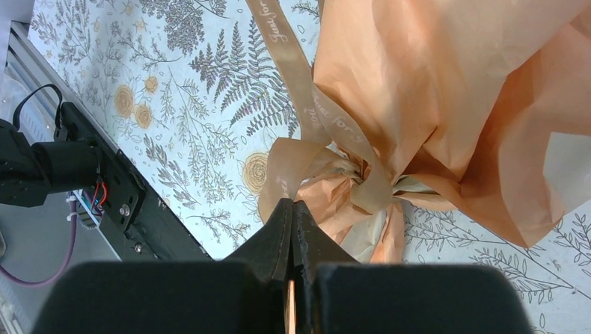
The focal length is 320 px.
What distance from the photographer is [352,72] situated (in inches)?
6.35

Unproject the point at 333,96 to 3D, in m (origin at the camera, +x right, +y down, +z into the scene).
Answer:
(0.021, -0.039, 0.180)

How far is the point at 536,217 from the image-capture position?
13.4cm

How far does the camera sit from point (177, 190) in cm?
35.6

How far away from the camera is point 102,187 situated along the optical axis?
0.411 meters

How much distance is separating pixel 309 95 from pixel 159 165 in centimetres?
23.9

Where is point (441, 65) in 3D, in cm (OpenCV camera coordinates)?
(6.2, -4.3, 13.5)

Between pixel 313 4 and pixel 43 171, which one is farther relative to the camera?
pixel 43 171

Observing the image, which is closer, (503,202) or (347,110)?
(503,202)

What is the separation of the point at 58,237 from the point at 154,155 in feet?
0.944

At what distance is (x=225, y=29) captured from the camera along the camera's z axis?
30.0 centimetres

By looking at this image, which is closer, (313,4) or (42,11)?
(313,4)

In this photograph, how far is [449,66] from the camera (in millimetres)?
132

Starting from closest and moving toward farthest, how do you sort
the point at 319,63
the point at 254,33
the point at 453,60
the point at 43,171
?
1. the point at 453,60
2. the point at 319,63
3. the point at 254,33
4. the point at 43,171

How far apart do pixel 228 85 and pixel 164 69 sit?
0.304 ft

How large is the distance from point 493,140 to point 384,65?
57 mm

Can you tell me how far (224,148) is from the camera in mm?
315

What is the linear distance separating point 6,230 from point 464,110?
2.655 feet

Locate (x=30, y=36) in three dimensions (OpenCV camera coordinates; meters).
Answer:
(-0.407, -0.200, 0.489)

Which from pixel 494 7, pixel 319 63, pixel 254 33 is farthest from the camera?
pixel 254 33

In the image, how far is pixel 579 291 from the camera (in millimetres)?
189

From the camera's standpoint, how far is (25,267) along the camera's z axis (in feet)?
1.950

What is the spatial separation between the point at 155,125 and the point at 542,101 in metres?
0.349
